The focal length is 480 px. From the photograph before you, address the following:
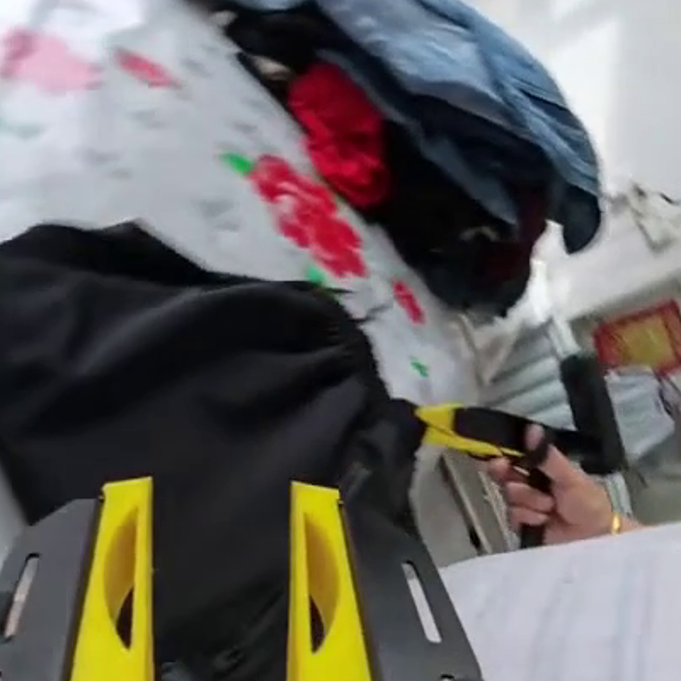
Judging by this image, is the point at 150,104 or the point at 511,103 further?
the point at 511,103

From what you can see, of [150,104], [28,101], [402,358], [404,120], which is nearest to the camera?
[28,101]

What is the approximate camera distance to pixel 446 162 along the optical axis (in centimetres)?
81.1

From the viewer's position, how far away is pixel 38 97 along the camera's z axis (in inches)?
14.62

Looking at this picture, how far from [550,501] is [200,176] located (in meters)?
0.46

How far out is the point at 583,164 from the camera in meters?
0.77

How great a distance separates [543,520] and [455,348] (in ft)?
1.53

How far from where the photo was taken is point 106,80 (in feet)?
1.52

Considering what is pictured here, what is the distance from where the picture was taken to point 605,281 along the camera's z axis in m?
2.00

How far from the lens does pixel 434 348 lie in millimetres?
746

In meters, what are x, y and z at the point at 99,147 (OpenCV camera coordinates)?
(-0.204, -0.188, 0.395)

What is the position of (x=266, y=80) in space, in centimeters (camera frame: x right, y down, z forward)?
(-10.9, -47.0, 81.8)

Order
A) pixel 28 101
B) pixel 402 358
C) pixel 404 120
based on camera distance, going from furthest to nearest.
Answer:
1. pixel 404 120
2. pixel 402 358
3. pixel 28 101

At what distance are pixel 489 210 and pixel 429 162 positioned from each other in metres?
0.12

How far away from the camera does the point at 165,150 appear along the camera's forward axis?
1.538ft

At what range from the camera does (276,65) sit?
839 mm

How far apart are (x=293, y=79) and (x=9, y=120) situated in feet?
2.01

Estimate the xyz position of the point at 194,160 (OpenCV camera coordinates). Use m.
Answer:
(-0.146, -0.200, 0.499)

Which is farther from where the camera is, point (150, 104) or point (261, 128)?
point (261, 128)

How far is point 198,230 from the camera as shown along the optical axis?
434 millimetres

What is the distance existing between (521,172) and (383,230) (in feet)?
0.82

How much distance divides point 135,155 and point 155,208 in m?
0.07
